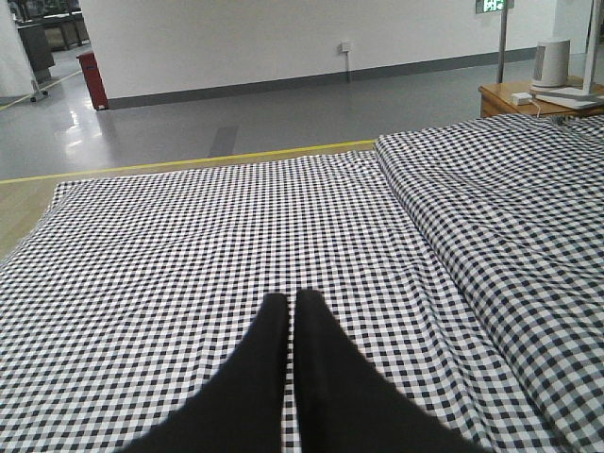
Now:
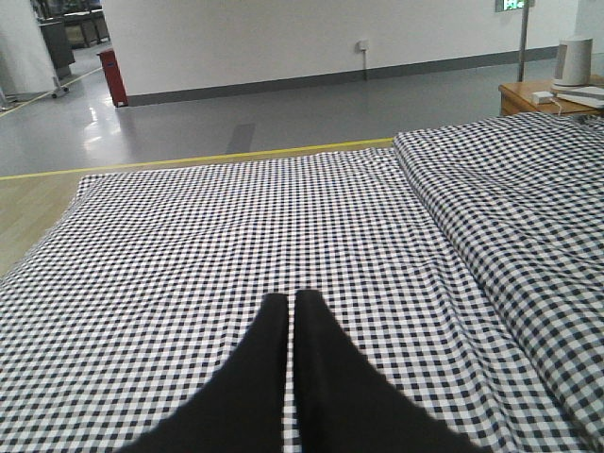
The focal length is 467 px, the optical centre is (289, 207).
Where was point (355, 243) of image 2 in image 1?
[335, 248]
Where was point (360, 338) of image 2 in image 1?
hidden
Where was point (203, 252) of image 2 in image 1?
[180, 260]
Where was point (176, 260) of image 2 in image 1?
[154, 269]
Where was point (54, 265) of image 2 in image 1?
[26, 277]
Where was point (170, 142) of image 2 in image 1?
[152, 145]
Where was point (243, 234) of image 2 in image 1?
[221, 241]
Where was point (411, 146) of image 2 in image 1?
[391, 149]
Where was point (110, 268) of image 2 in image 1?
[85, 278]
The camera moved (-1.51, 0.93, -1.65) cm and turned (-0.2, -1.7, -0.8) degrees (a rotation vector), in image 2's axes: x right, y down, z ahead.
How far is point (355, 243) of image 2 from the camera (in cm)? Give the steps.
Match in image 1: (335, 248)
Lens distortion: small
Corrected for the turn = (335, 248) rotated by (0.2, 1.7, 0.8) degrees = (348, 247)
Disparity in x = 348 - 355 = -7 px, too small to triangulate
Depth: about 99.6 cm
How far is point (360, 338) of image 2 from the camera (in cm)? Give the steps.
Match in image 1: hidden, so can't triangulate
Depth: about 73.8 cm
